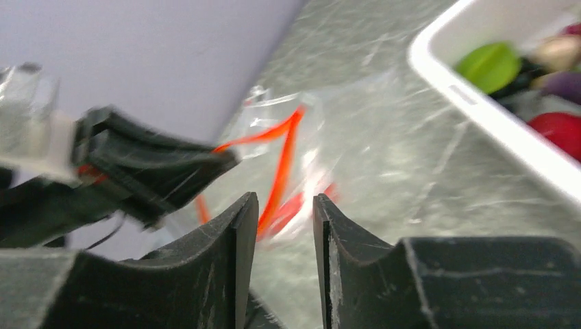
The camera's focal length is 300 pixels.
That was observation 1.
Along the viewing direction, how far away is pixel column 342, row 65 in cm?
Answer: 62.2 cm
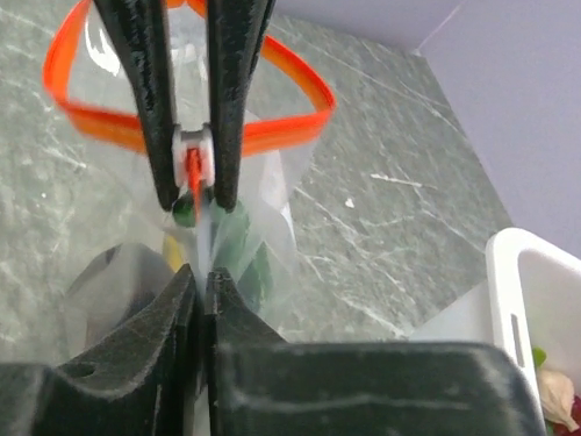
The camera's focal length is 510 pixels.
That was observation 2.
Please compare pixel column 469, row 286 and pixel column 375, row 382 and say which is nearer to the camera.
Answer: pixel column 375, row 382
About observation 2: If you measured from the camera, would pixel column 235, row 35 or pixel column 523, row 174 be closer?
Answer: pixel column 235, row 35
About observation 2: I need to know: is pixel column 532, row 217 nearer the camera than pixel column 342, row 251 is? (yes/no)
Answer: no
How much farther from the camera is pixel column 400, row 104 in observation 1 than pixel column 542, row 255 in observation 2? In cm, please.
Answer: 10.9 cm
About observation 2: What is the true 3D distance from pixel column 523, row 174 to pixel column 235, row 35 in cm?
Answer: 67.7 cm
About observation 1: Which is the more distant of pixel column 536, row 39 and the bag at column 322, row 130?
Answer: the bag at column 322, row 130
